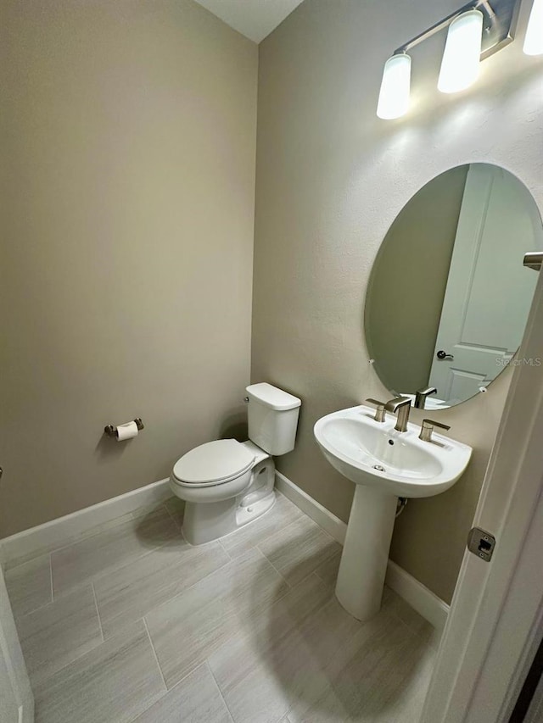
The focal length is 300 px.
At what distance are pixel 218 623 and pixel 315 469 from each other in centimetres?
83

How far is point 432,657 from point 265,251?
6.73 ft

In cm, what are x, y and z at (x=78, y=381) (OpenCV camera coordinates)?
(-97, 10, 148)

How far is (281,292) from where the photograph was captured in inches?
69.4

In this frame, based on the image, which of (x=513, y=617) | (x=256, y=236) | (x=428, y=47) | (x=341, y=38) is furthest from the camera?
(x=256, y=236)

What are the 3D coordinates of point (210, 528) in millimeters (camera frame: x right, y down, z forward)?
(-324, 893, 1579)

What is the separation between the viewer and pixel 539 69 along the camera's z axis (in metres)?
0.81

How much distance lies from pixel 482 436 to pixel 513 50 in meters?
1.17

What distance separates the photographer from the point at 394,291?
1.27m

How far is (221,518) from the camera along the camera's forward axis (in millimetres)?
1601

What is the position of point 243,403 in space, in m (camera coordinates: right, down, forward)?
(-0.20, 0.30, 2.16)

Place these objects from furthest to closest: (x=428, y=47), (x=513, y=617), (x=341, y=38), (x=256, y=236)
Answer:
(x=256, y=236) → (x=341, y=38) → (x=428, y=47) → (x=513, y=617)

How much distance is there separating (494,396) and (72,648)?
1.79 meters

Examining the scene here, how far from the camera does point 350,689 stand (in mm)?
1034

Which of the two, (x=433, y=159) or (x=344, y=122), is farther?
(x=344, y=122)

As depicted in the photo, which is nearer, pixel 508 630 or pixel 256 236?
pixel 508 630

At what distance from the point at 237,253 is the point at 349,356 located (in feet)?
3.21

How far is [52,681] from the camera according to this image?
1.03m

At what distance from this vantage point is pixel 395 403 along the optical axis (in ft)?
3.67

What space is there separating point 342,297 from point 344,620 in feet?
4.65

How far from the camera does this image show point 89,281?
1.41m

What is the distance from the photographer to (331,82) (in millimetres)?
1339

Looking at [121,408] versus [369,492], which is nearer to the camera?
[369,492]
